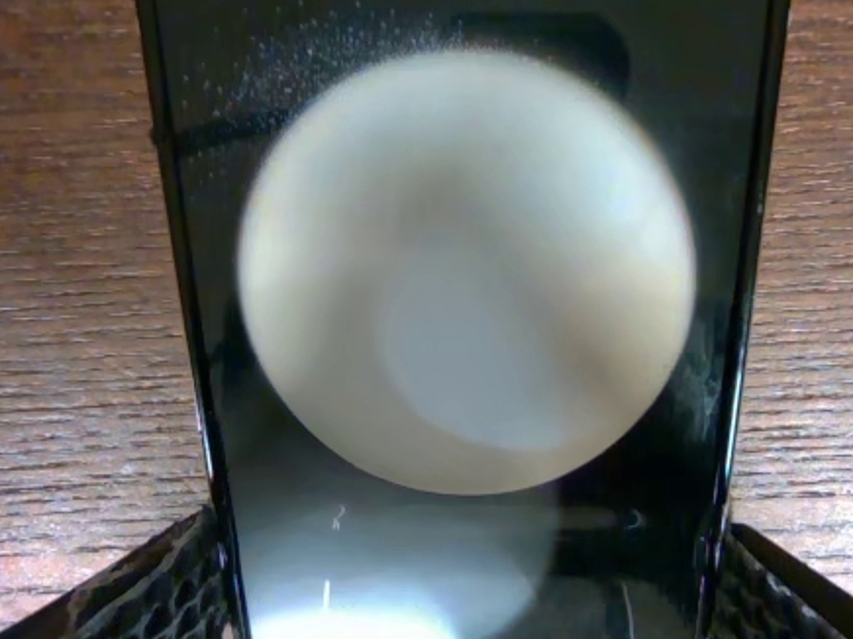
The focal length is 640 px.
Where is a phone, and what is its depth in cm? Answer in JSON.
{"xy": [555, 573], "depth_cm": 9.3}
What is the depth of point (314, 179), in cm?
7.7
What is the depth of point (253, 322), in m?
0.08
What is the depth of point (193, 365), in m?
0.09
